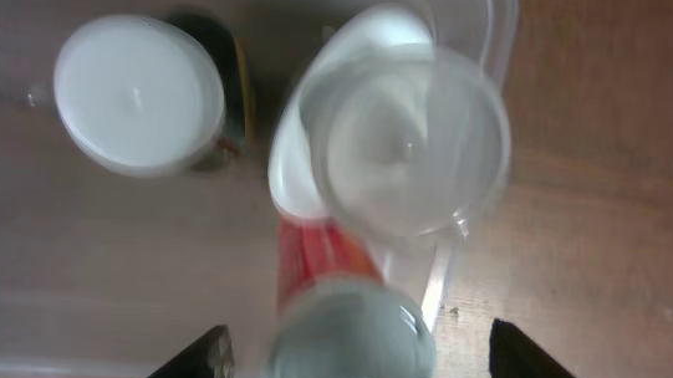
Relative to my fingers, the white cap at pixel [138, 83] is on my left.
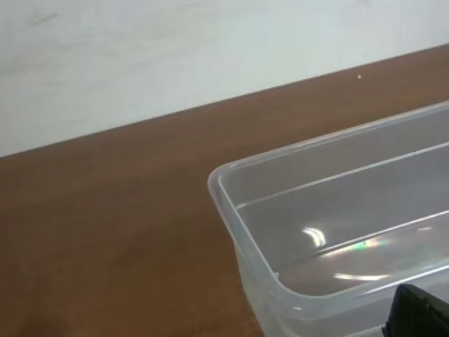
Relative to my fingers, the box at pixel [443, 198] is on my right.
